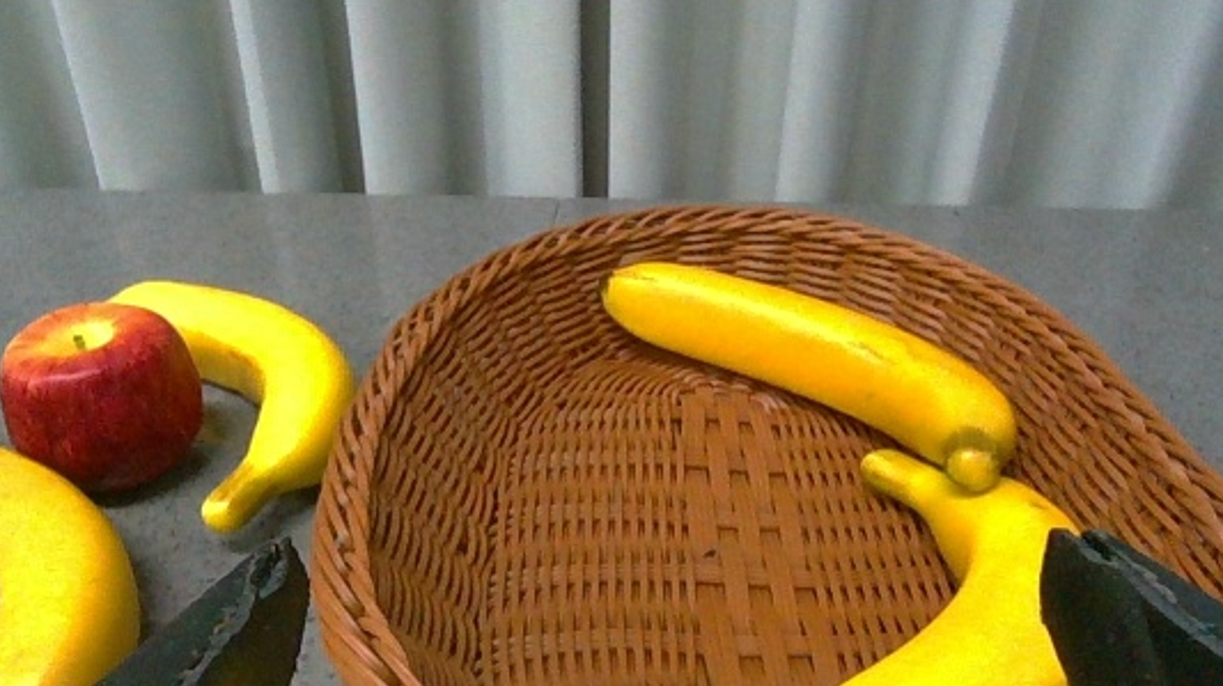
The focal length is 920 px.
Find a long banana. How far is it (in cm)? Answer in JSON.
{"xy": [253, 347], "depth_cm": 39.2}
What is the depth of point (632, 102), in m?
0.626
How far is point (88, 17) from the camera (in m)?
0.613
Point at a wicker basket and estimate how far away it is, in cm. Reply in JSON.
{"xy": [604, 554], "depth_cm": 31.7}
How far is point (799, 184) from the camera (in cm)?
65.2
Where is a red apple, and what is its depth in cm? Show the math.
Pixel: (99, 377)
Edges: (99, 303), (99, 492)
Span in pixels = 492 - 303 = 189 px
Physical span: about 7.5 cm
Depth = focal length * physical span / span in pixels = 920 * 7.5 / 189 = 36.5 cm
